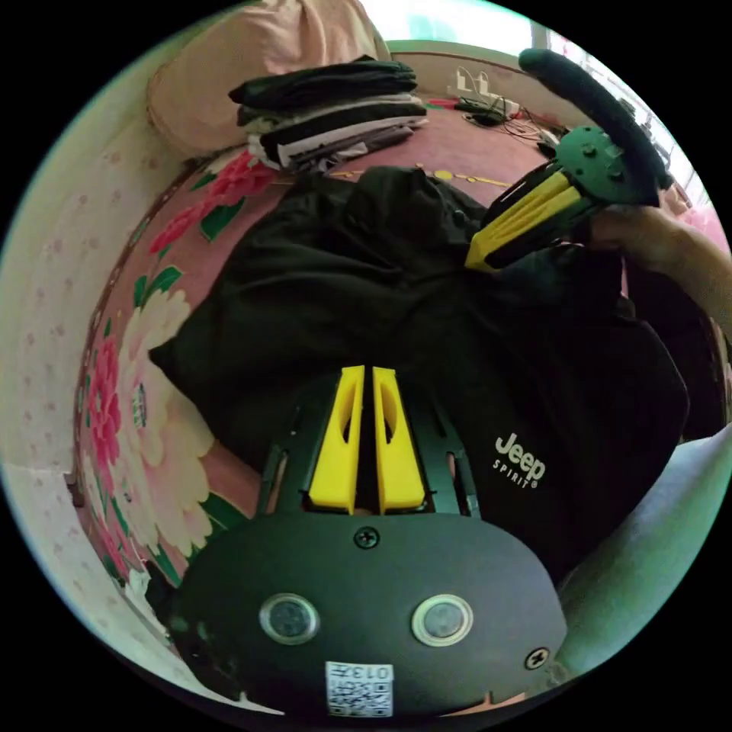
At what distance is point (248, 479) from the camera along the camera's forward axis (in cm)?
24.2

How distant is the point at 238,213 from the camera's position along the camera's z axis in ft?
1.23

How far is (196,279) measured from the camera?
1.148 feet

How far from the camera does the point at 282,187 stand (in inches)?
14.36

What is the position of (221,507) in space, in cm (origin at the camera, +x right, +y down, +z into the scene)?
(-22.1, 20.3, 23.9)

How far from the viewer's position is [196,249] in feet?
1.25

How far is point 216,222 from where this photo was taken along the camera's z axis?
38.9 cm

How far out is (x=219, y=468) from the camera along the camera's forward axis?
252 mm

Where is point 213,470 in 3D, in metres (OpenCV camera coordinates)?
(-0.232, 0.148, 0.253)

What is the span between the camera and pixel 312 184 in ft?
0.95

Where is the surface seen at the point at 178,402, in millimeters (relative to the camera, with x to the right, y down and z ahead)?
(-340, 55, 294)

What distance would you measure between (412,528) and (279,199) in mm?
557

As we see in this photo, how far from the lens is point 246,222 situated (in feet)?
1.17
